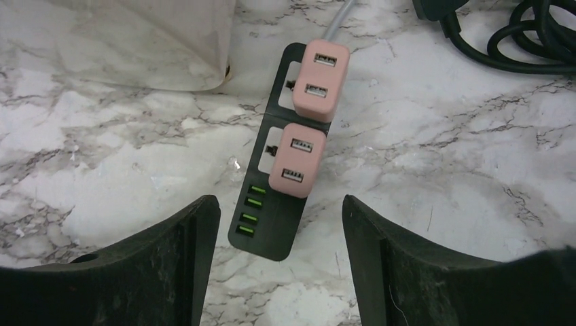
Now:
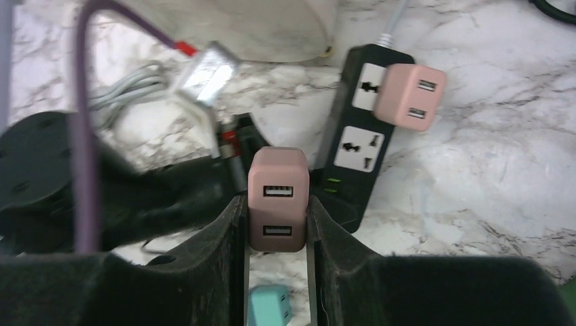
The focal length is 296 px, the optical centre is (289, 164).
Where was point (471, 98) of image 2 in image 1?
[393, 138]
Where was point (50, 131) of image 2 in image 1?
moved
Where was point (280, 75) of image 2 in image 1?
[159, 103]
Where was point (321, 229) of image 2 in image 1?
on the gripper
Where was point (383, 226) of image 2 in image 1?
[307, 292]
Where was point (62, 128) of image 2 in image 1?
out of view
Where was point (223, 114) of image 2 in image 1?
[75, 157]
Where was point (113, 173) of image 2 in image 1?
moved
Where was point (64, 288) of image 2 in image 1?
on the gripper
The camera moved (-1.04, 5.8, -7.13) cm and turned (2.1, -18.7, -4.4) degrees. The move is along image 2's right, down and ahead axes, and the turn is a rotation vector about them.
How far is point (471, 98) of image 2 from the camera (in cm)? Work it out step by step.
Same point in image 1: (393, 138)
Lens distortion: small
Corrected for the turn = (393, 138) rotated by (-2.1, 18.7, 4.4) degrees = (522, 159)
Shift in y = 159 − 98 = 61 px
Pixels from centre = 159 − 164 = -5 px
Depth = (focal length × move down − pixels from centre × move ahead) / shift = (296 × 5.8 − (-5) × (-7.13)) / 61 = (1716.8 − 35.65) / 61 = 1681.15 / 61 = 27.6 cm
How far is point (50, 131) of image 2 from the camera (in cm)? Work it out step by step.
Same point in image 1: it moved, so can't triangulate
Depth ≈ 16.0 cm
